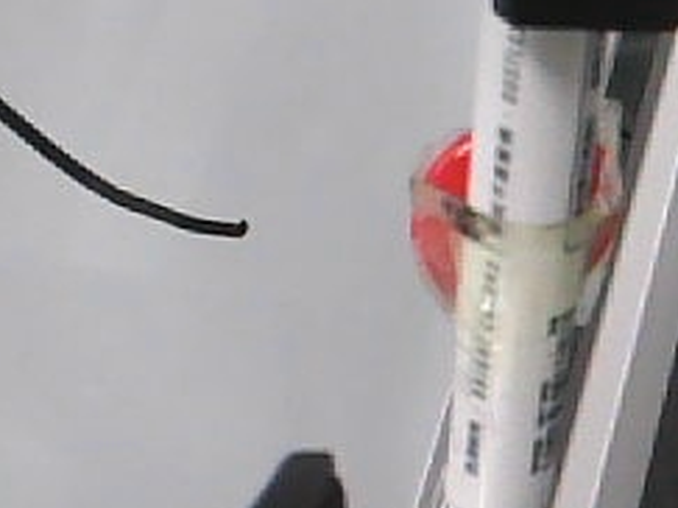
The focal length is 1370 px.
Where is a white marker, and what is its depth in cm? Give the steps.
Position in the image: (537, 76)
Opposite edges: (455, 313), (572, 323)
Apparent size = √((572 - 455)² + (323 - 313)²) = 117 px
True size ≈ 1.4 cm
Distance = focal length × true size / apparent size = 1370 × 1.4 / 117 = 16.4 cm
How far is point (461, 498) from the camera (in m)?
0.180
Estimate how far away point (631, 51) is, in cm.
38.4
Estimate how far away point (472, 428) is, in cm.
17.5
